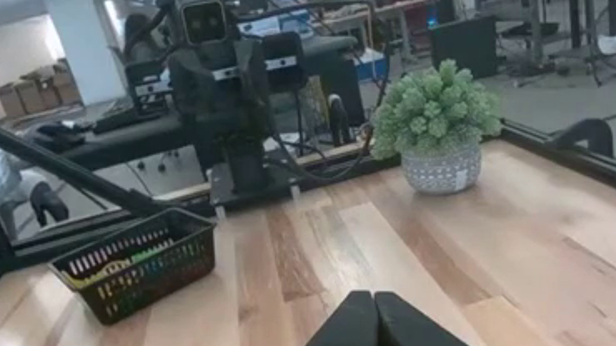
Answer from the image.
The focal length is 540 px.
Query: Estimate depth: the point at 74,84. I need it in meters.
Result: The point at 74,84 sits about 3.936 meters away.
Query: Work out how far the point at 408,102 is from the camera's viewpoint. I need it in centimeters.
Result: Around 60.1 centimeters.
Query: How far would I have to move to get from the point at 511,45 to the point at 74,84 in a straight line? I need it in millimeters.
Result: Somewhere around 3143 millimeters.
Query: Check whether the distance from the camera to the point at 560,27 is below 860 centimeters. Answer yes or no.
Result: Yes.
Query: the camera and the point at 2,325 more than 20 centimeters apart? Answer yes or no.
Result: Yes.
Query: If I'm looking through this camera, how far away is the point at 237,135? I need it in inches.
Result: Estimated at 29.1 inches.
